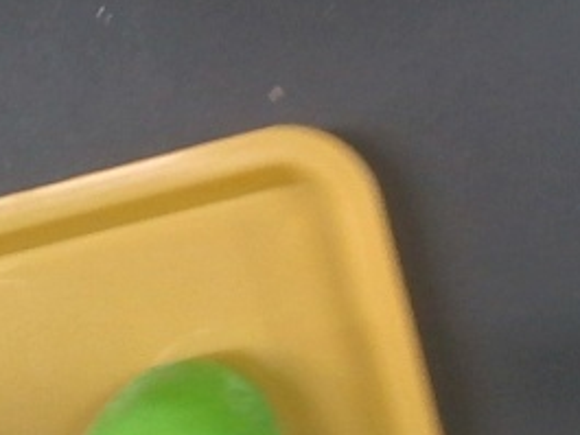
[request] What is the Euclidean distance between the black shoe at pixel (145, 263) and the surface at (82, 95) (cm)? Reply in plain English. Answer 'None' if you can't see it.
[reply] None
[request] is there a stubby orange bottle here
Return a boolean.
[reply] false
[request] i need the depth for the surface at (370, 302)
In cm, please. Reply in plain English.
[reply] 32.6 centimetres or so.
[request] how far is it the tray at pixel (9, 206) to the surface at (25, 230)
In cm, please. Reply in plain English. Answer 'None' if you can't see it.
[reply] I'd say 1.1 centimetres.
